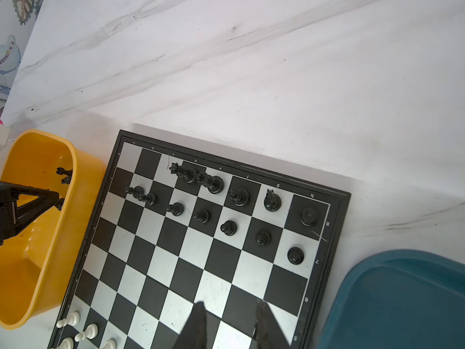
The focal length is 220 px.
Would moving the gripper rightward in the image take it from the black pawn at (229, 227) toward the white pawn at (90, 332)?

no

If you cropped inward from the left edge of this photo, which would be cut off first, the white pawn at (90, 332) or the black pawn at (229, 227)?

the white pawn

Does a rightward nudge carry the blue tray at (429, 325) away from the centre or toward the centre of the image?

away from the centre

